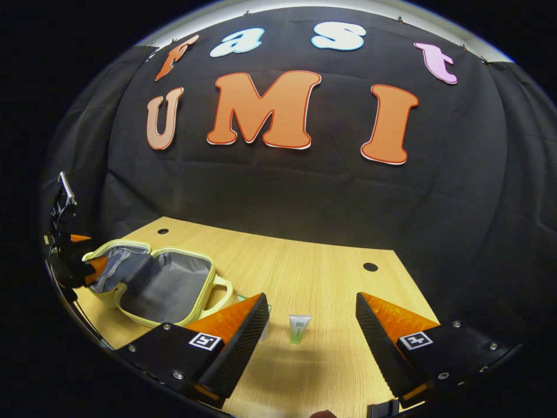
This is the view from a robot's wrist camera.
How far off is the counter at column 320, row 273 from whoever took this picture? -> Looks like 51.3 cm.
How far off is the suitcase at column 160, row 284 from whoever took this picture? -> Looks like 38.4 cm.
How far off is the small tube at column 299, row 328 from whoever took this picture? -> Looks like 25.0 cm.
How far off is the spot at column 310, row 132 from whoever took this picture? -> Looks like 50.2 cm.
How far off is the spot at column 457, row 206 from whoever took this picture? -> Looks like 44.9 cm.
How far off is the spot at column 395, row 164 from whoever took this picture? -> Looks like 47.4 cm.
